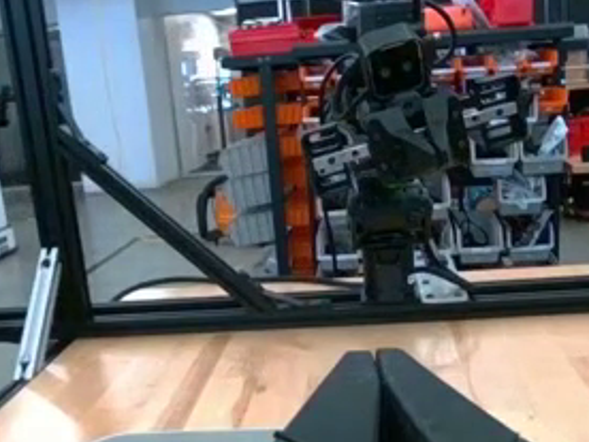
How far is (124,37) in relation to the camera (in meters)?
4.97

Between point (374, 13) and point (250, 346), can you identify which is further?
point (250, 346)

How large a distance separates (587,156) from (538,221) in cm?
26.1

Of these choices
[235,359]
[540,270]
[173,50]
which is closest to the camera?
[235,359]

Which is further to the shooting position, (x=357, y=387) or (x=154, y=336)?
(x=154, y=336)

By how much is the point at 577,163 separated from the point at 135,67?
354.0 centimetres

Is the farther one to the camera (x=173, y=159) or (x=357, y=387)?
(x=173, y=159)

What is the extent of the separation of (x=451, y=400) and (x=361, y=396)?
11mm

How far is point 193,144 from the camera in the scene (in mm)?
5182

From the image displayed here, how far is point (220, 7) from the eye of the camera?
493.9 centimetres

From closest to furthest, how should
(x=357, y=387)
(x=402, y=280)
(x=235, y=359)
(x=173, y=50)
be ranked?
(x=357, y=387), (x=235, y=359), (x=402, y=280), (x=173, y=50)

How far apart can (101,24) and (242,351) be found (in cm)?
470.8

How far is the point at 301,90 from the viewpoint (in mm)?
2463

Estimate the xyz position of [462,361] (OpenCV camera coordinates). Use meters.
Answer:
(0.155, 0.131, 0.630)

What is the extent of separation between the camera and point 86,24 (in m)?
4.97

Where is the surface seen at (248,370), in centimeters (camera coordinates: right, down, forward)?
(-4.3, 14.3, 65.2)

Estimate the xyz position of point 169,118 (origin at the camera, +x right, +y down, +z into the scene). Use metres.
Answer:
(-0.916, -0.748, 5.142)

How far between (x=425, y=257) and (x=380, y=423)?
0.73 m

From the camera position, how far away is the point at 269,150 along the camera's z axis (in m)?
2.52

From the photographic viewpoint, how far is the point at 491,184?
229.9 cm

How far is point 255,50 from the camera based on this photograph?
247.6 cm

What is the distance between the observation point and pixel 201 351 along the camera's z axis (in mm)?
712

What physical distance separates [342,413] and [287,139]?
2.46 m
